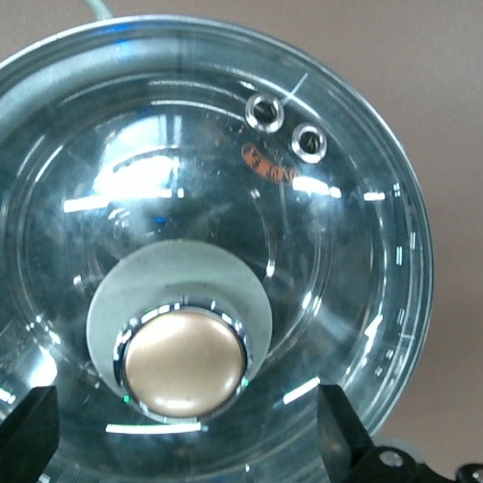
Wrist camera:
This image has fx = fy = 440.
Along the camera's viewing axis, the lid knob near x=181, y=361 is fifteen centimetres out.
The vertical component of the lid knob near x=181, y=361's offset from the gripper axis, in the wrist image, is two centimetres up.
